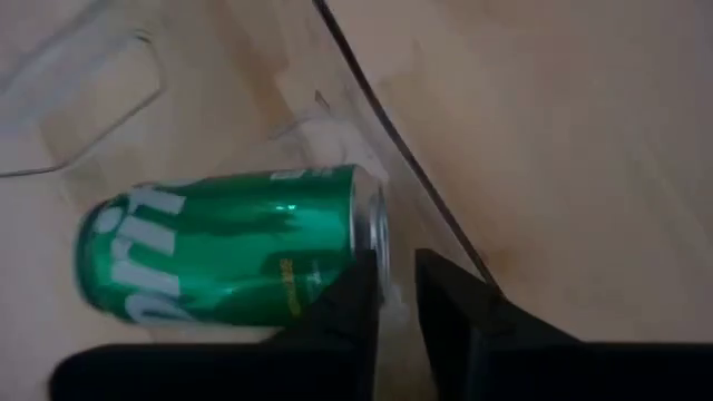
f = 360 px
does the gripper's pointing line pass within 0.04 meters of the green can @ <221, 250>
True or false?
False.
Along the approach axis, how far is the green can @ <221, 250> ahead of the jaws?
Still 0.014 meters.
